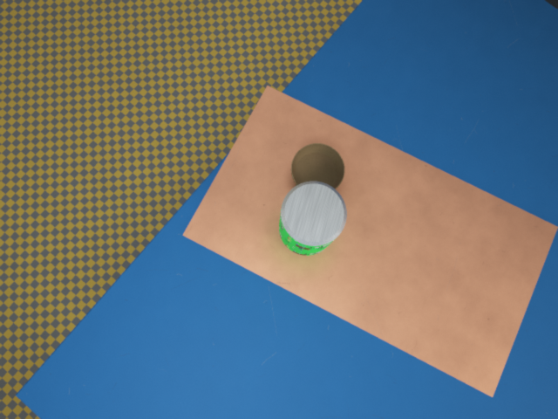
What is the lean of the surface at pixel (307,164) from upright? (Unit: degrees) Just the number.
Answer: 90
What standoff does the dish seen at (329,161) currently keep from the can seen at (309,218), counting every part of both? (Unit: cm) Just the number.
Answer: 0.5
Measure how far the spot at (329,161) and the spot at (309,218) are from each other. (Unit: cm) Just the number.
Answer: 15.0
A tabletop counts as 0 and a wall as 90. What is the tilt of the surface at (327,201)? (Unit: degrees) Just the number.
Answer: 0
